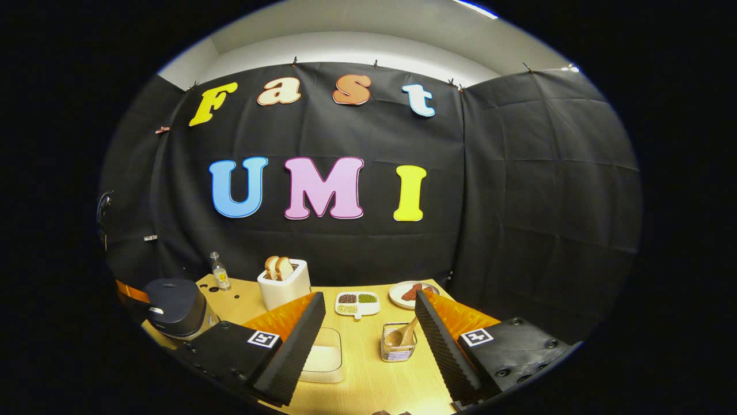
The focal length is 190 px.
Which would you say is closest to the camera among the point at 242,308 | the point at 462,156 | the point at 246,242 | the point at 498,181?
the point at 242,308

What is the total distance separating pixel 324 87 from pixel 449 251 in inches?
50.23

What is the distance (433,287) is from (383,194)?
20.91 inches

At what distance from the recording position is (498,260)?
79.3 cm

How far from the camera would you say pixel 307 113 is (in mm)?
752

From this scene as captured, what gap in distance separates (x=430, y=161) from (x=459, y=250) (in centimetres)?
62.8

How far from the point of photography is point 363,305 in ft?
1.889

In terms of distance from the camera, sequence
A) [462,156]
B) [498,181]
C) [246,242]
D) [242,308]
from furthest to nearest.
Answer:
1. [462,156]
2. [498,181]
3. [246,242]
4. [242,308]

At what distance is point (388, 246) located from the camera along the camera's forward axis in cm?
90.3

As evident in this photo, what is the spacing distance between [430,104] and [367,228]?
37.60 inches

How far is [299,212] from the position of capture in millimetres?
782

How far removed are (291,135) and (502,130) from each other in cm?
116.7

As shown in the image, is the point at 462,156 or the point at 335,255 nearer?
the point at 335,255

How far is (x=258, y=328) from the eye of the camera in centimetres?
7.2

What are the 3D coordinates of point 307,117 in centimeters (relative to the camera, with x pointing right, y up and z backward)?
(-30.1, 52.2, -75.3)

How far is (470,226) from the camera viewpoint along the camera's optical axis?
0.984 metres

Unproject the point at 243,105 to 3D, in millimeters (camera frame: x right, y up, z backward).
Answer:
(-672, 644, -647)

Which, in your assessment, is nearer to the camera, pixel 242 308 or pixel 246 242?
pixel 242 308

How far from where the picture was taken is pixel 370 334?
0.432 metres

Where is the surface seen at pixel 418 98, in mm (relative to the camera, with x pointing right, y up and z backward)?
(304, 795, -914)

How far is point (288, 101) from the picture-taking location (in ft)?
2.378

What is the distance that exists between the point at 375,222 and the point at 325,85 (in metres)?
0.880

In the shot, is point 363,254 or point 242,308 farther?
point 363,254
